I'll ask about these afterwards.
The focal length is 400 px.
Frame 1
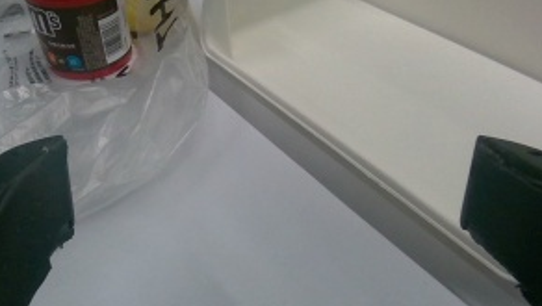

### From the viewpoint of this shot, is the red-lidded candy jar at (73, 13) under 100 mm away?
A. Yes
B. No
B.

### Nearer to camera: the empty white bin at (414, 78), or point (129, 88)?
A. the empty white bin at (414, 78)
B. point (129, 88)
B.

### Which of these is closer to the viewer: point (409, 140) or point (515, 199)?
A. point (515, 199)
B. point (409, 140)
A.

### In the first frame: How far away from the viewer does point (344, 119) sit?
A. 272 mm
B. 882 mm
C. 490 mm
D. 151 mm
A.

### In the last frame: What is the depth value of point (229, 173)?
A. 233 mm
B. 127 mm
A.

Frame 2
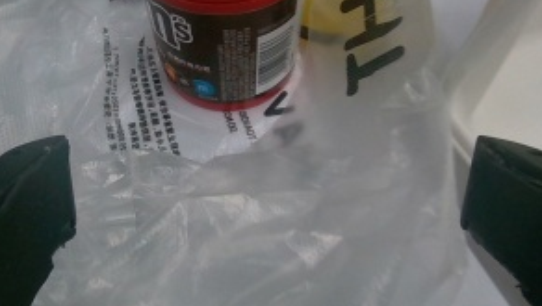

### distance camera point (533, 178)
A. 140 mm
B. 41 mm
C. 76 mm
C.

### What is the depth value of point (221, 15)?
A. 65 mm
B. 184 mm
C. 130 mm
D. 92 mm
C.

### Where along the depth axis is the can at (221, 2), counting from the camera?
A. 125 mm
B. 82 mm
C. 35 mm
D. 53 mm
A.

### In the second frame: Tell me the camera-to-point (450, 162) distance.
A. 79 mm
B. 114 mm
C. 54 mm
B.

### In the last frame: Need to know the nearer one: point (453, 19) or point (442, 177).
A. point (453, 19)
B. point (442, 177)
B.

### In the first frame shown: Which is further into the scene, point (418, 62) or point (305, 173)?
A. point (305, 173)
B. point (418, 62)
B.

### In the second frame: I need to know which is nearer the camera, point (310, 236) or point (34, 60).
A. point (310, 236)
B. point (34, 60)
A.

